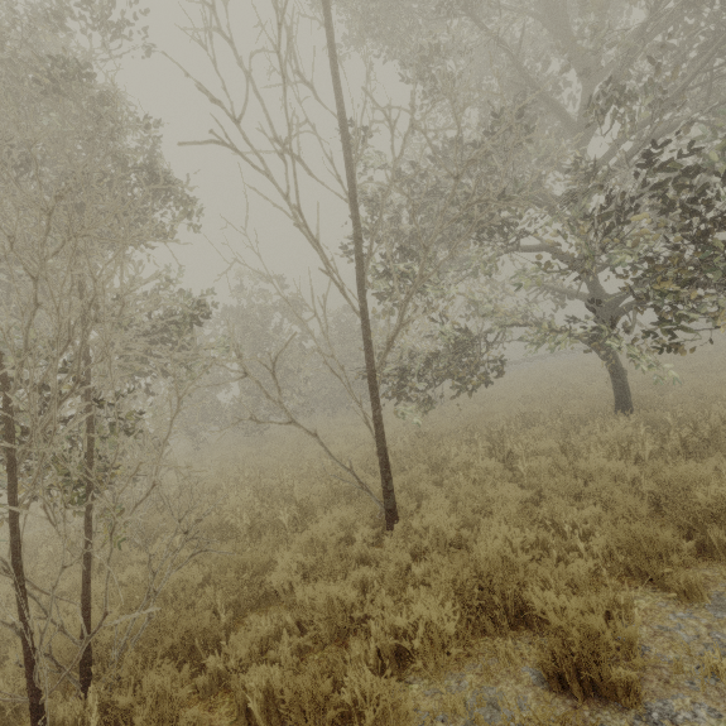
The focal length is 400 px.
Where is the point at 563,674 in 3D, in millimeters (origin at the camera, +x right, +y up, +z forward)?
(1574, -2460, 3166)

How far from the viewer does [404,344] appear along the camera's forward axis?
11.2 meters

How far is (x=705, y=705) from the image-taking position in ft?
9.37

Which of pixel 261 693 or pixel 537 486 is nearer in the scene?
pixel 261 693

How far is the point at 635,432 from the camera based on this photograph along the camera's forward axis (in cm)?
858

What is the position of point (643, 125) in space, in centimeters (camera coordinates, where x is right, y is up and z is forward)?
(618, 523, 929)

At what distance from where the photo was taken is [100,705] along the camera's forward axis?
3622 millimetres

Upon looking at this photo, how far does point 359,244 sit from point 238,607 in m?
5.47

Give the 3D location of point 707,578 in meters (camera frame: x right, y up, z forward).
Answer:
(3.64, -2.29, 4.33)

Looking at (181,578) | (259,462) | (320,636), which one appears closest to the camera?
(320,636)

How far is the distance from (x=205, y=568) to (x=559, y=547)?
5.15 meters

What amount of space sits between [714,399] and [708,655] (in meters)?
9.18

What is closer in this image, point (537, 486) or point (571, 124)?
point (537, 486)

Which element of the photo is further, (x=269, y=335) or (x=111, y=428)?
(x=269, y=335)

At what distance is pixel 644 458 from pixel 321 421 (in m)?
14.5

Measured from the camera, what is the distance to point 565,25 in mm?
10115

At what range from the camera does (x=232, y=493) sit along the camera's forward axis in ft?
29.0

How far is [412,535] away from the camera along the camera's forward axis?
19.1 feet

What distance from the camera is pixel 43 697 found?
318cm

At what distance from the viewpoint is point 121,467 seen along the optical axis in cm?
562

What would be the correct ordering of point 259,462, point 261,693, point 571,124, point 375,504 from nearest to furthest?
point 261,693 → point 375,504 → point 571,124 → point 259,462

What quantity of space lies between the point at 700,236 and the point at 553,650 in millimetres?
5683

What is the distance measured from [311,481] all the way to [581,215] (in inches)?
314
